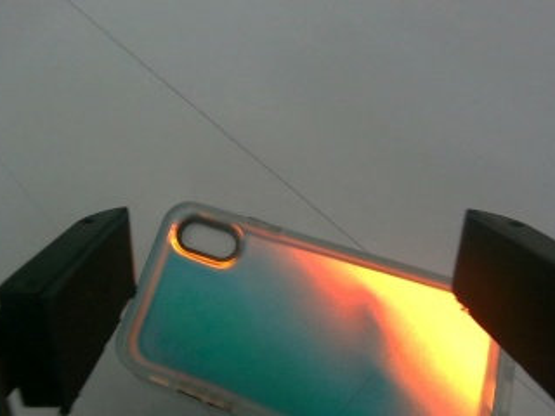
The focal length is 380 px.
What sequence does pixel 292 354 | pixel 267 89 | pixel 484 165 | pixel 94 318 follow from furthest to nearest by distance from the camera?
pixel 267 89 → pixel 484 165 → pixel 292 354 → pixel 94 318

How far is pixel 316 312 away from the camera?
6.24 inches

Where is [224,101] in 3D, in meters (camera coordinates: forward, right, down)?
(0.195, -0.028, -0.056)

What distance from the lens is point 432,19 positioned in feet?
0.665

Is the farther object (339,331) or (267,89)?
(267,89)

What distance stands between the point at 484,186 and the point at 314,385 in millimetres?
113

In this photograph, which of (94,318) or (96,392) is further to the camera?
(96,392)

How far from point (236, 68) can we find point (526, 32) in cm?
14.8

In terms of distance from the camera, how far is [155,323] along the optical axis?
0.528 ft

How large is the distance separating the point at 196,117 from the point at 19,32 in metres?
0.135

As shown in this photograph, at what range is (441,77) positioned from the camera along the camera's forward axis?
191 millimetres

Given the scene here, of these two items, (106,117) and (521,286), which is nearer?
(521,286)

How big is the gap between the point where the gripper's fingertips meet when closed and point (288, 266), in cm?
5.6

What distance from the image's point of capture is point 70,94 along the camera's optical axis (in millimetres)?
204

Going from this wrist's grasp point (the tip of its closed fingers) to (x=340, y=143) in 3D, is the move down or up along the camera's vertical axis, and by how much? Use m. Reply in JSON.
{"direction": "up", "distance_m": 0.038}

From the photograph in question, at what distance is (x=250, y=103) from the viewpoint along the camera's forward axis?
0.194 m

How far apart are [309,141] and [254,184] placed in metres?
0.035

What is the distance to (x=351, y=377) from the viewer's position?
0.491 ft

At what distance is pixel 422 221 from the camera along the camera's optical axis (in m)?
0.168

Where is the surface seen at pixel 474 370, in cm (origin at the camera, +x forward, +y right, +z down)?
(14.8, 7.5, 6.2)

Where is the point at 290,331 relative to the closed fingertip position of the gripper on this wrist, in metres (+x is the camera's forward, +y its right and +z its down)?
(0.044, 0.002, 0.045)

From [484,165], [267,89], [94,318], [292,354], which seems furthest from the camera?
[267,89]

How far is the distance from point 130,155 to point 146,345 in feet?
0.306

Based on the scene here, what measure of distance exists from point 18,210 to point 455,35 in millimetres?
241

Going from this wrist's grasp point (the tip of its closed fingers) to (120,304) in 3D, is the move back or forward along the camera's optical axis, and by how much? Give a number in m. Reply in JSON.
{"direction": "back", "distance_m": 0.026}

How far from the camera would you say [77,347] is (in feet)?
0.218

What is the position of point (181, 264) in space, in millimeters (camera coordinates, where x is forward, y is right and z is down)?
(168, -44, 25)
